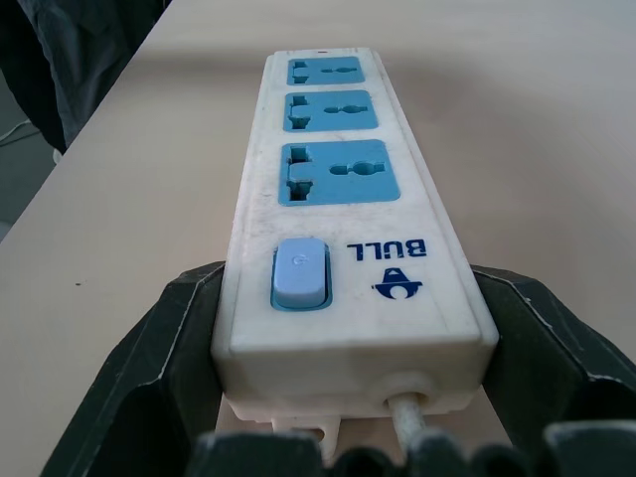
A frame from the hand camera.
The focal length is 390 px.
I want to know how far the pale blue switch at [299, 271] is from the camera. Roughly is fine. Around 8 centimetres
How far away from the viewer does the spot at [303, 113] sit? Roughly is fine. Around 14 centimetres
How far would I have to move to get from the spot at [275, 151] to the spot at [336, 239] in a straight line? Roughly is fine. Around 5 centimetres
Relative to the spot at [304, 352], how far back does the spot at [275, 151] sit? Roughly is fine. Around 5 centimetres
